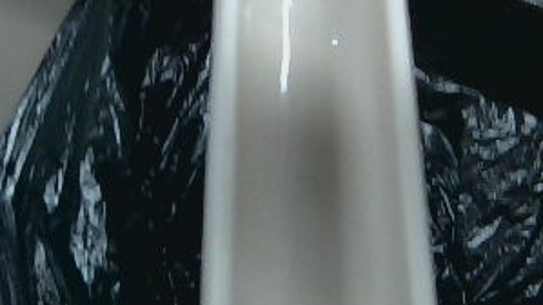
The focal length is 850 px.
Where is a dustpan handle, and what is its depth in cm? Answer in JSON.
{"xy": [320, 284], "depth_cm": 13.6}
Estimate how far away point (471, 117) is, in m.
0.396
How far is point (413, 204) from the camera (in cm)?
12.4
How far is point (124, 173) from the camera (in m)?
0.304
